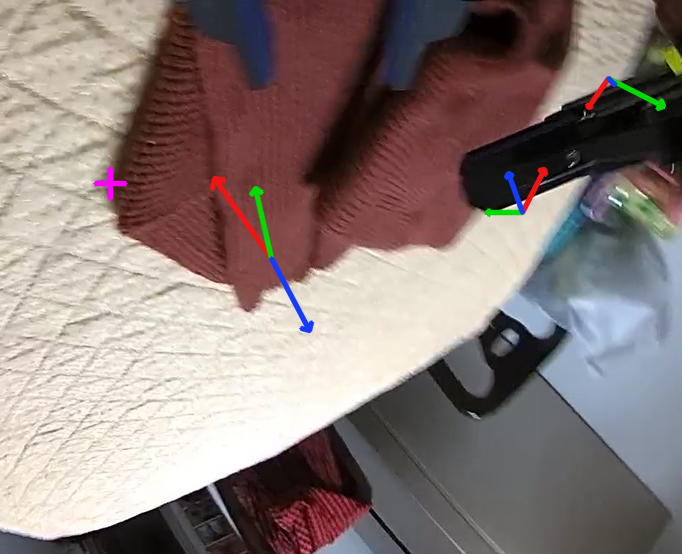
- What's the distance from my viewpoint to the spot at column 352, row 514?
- 1089mm
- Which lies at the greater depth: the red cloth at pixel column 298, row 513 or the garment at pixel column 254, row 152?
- the red cloth
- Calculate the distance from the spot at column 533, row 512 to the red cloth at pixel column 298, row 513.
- 680mm
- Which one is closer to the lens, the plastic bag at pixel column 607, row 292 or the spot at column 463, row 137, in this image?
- the spot at column 463, row 137
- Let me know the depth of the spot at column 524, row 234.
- 617mm
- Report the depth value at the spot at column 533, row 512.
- 1115mm
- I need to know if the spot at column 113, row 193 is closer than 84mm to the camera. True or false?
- false
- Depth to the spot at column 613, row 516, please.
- 1107mm
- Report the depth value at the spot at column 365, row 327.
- 461mm
